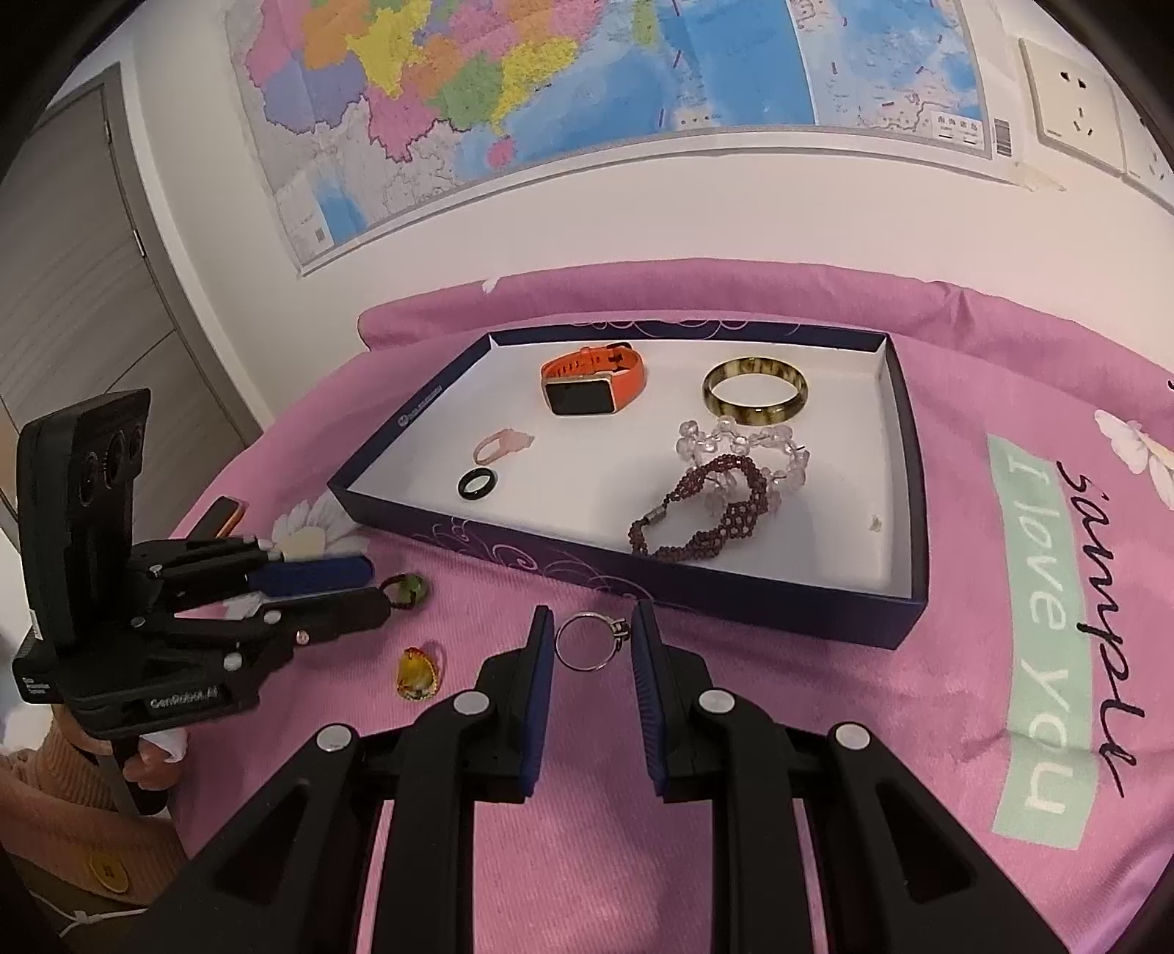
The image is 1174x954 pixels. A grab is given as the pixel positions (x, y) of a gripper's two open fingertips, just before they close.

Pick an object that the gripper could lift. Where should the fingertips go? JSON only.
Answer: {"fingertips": [[370, 682], [475, 664]]}

